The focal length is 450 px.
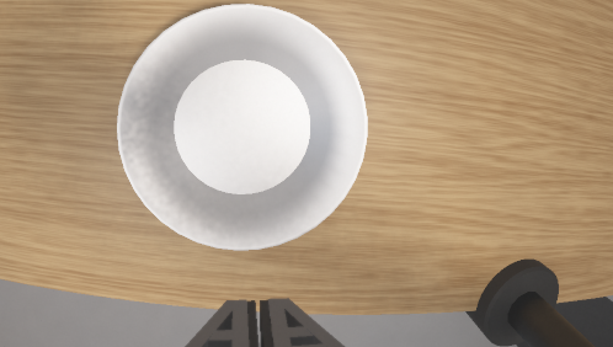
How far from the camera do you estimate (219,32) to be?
0.937ft

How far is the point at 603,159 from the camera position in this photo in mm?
384

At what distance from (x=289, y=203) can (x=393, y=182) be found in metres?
0.085

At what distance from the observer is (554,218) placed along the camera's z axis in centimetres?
39.0

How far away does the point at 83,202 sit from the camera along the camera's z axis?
31.6cm

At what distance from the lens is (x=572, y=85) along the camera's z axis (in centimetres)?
35.6

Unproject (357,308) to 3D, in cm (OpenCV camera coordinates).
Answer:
(4.6, 11.7, 37.8)

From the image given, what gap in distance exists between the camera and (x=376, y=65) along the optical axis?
0.323 m

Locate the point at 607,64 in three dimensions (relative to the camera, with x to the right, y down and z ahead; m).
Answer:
(0.293, -0.096, 0.358)

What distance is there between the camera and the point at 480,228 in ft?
1.236

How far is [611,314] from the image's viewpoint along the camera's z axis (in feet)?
4.036

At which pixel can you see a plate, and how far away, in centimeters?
(241, 127), 31.6 centimeters

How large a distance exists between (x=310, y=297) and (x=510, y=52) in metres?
0.262
